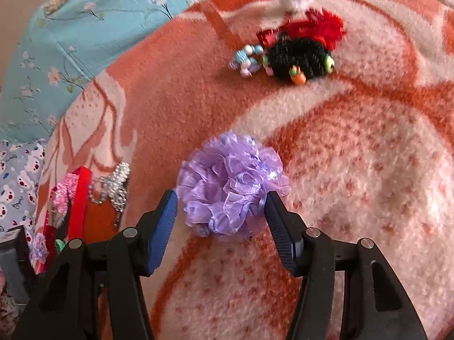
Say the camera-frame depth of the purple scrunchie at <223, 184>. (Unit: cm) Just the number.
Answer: 12.3
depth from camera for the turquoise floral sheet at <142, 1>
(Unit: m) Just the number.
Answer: 0.344
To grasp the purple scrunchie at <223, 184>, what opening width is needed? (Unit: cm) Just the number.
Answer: 6.8
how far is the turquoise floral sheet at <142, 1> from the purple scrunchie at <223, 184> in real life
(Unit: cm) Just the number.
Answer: 45.4
